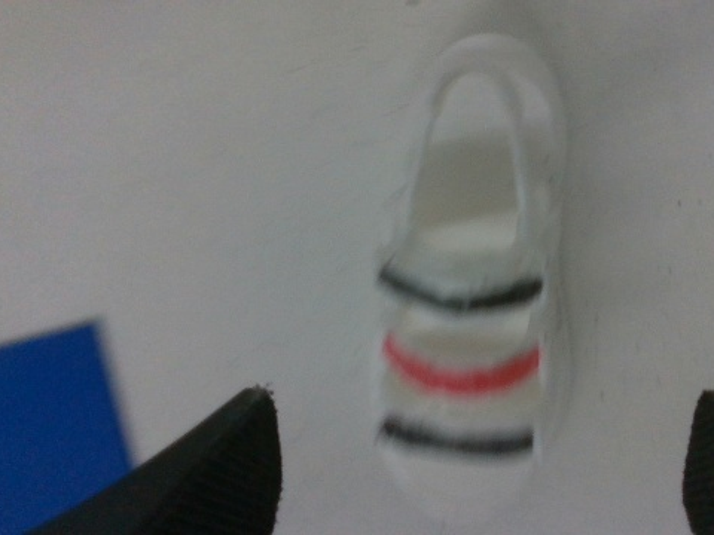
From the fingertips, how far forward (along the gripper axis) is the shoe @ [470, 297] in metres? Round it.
0.06
